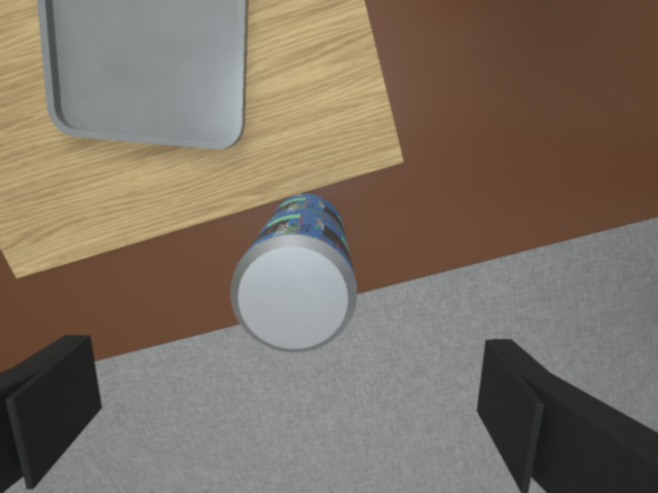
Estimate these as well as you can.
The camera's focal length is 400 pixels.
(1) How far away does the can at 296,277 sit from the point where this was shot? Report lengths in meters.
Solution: 0.160 m
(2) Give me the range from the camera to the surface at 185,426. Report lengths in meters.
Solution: 1.228 m
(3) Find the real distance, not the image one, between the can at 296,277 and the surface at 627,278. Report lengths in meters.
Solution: 1.286 m
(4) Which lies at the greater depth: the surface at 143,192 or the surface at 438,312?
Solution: the surface at 438,312
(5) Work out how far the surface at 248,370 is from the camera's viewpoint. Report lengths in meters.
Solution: 1.180 m
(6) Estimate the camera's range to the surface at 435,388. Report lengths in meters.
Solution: 1.203 m
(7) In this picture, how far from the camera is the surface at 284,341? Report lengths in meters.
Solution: 0.167 m
